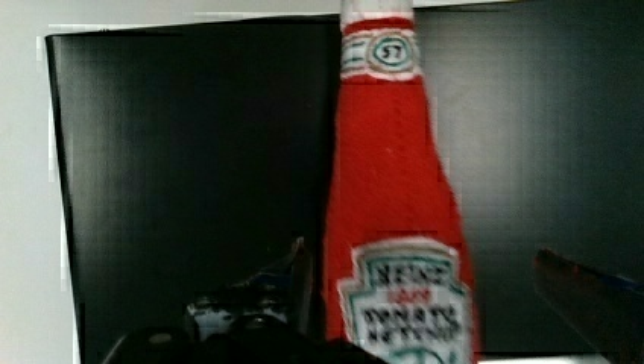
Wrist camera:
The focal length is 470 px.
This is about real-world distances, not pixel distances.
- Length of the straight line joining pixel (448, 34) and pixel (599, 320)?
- Approximately 20.4 cm.
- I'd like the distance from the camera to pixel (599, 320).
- Approximately 13.4 cm.
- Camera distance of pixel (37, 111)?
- Approximately 30.9 cm.
